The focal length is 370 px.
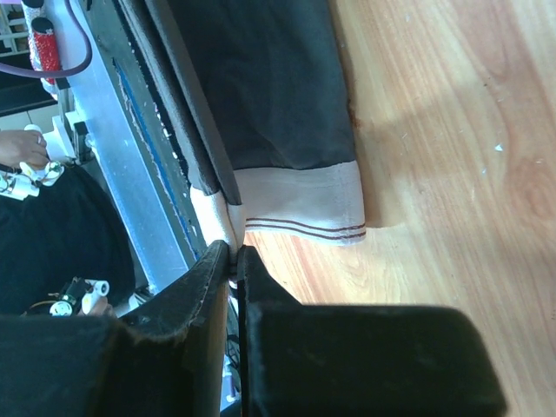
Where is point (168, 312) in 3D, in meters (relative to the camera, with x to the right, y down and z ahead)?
(-0.024, 0.022, 0.079)

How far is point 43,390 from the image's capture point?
2.9 centimetres

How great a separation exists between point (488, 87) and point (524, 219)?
40 millimetres

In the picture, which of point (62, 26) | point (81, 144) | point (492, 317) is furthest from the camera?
point (81, 144)

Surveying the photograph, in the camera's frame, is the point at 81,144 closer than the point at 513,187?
No

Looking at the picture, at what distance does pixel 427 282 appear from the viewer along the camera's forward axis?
0.156 m

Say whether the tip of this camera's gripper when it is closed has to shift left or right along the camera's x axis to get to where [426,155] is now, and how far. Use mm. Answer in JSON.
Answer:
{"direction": "right", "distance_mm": 70}

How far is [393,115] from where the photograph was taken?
14.0 centimetres

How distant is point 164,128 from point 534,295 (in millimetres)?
329

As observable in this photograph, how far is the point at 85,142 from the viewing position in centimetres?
83.4

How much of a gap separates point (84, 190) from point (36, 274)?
24.8cm

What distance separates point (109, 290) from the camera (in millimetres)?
968

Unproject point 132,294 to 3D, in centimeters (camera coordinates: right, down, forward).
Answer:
(-41.3, 24.3, 102.7)

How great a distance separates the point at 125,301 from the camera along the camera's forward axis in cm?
102.2

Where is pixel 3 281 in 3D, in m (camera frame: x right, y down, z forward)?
(-0.618, 0.166, 0.789)

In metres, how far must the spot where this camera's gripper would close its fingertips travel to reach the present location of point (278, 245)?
0.108

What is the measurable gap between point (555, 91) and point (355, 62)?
0.067m

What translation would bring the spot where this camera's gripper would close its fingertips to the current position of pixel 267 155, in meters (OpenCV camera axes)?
(0.012, -0.043, 0.033)

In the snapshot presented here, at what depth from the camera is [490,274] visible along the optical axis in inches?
5.20

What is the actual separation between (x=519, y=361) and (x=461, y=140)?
0.080 meters

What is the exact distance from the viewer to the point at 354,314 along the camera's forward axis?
34 millimetres

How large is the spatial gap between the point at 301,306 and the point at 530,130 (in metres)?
0.102

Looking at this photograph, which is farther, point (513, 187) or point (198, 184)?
point (198, 184)

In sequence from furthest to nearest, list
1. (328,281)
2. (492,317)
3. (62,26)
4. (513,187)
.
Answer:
(62,26)
(328,281)
(492,317)
(513,187)

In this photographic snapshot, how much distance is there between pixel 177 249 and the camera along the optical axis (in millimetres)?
495

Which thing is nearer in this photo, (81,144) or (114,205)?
(81,144)

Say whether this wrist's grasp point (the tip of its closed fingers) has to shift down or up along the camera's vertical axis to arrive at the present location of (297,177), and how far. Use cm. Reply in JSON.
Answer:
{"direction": "up", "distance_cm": 3.2}
